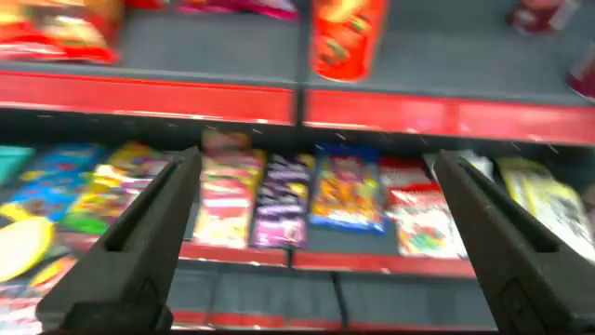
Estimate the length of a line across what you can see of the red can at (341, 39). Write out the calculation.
Physical size ~ 6.9 cm
Opposite edges: (312, 38), (378, 41)
Apparent size = sqrt((378 - 312)**2 + (41 - 38)**2) = 66 px
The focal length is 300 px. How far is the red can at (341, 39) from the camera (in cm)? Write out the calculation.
Distance from the camera = focal length * physical size / apparent size = 300 * 6.9 / 66 = 31.4 cm
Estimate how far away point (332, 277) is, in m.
1.002
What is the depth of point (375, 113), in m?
0.325
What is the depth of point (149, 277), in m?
0.081
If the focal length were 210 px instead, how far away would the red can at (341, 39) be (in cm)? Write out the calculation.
Distance from the camera = focal length * physical size / apparent size = 210 * 6.9 / 66 = 22.0 cm
